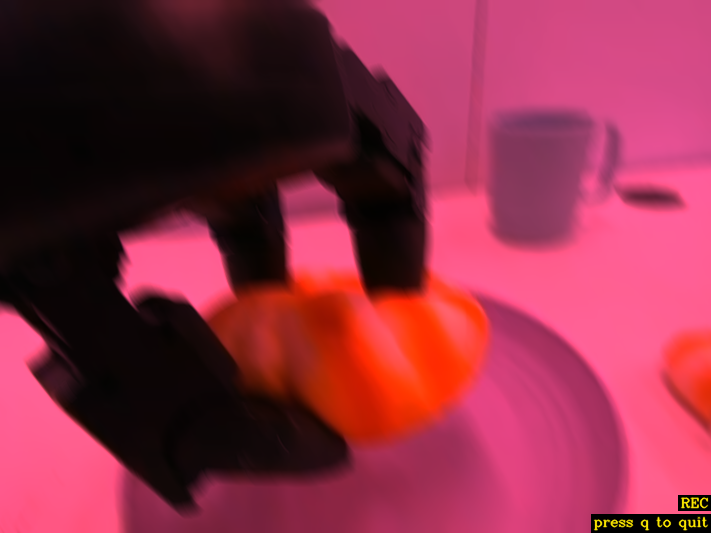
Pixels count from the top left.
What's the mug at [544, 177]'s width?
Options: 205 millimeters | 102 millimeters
102 millimeters
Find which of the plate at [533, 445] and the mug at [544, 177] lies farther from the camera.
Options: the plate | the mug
the mug
